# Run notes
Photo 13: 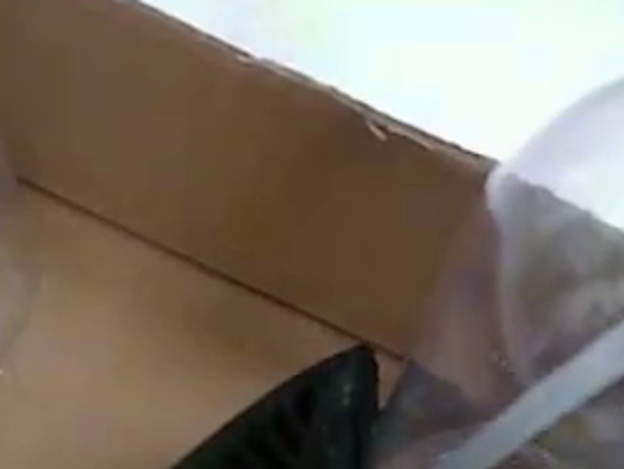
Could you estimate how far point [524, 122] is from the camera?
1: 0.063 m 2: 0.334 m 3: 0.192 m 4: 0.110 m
3: 0.192 m
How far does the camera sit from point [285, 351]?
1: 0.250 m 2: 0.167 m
2: 0.167 m
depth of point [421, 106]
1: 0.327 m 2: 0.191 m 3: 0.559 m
2: 0.191 m
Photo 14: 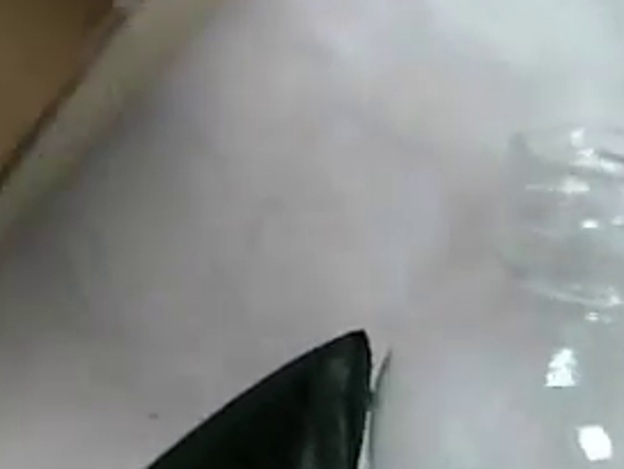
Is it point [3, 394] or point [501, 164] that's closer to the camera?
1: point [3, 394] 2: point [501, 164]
2: point [501, 164]
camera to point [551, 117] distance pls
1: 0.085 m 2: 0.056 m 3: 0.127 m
3: 0.127 m
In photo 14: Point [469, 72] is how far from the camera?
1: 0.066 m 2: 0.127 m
2: 0.127 m
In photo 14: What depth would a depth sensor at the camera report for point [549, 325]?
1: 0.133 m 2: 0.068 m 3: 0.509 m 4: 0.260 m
1: 0.133 m
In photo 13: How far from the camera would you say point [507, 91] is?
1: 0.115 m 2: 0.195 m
2: 0.195 m
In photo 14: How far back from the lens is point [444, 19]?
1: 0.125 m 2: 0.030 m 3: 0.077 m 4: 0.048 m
1: 0.125 m
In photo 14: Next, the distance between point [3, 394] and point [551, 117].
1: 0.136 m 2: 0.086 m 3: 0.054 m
2: 0.086 m
